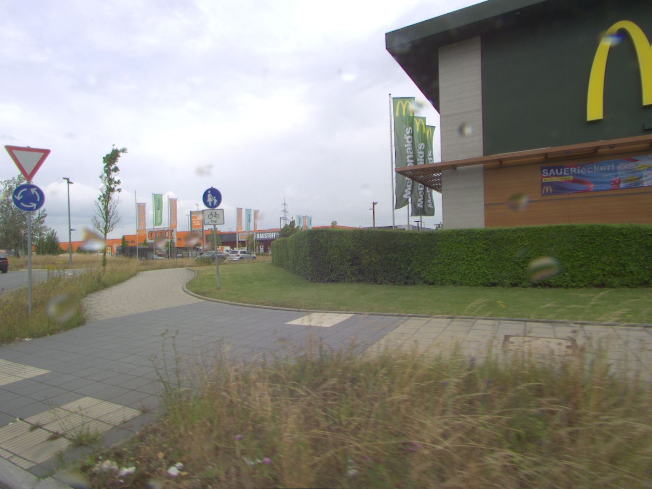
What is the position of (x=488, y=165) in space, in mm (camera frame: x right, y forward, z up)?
(6203, 15867, 2922)

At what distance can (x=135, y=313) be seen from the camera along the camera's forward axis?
8.28m

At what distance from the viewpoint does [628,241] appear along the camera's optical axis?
8906mm

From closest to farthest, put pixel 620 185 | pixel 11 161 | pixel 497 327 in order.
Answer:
1. pixel 497 327
2. pixel 11 161
3. pixel 620 185

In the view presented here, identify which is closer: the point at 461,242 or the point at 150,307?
the point at 150,307

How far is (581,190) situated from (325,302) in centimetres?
1099

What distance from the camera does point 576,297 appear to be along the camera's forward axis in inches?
329

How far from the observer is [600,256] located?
9.16m

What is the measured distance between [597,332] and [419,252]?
5.68 m

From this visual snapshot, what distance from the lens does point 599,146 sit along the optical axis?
1341 centimetres

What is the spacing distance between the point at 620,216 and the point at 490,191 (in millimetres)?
4048

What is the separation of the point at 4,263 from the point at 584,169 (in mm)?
30335

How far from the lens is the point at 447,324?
6504 millimetres

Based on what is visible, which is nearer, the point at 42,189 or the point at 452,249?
the point at 42,189

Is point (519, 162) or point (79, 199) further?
point (519, 162)

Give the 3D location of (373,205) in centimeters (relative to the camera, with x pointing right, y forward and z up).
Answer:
(512, 4371, 400)

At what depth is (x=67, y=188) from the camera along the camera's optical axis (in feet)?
28.8

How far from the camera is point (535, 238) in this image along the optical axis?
970 cm

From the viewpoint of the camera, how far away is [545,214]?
14967 mm

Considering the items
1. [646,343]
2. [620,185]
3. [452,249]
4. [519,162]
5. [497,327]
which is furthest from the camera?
[519,162]

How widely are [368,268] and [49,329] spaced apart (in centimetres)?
818

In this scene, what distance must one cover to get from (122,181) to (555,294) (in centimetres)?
1846

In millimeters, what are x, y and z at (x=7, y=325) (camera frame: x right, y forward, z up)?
(-5365, 6399, -1316)
